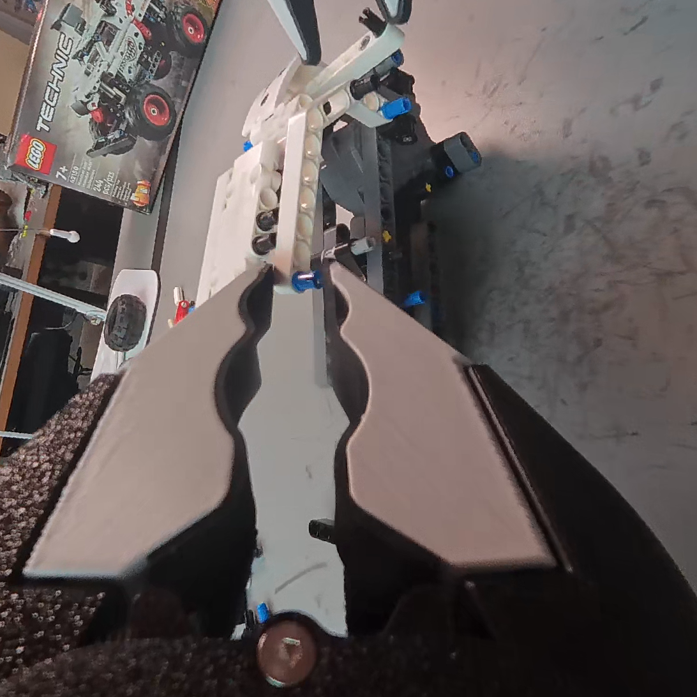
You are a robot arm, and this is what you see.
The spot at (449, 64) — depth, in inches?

I'd estimate 9.1in.

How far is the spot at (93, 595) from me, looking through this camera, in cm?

Around 6.0cm.

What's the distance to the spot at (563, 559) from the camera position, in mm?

69mm, roughly.

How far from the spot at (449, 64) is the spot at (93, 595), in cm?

approx 24.7cm

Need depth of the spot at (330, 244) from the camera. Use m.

It's roughly 0.180m from the lens.

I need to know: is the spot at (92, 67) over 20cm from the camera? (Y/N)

Y.

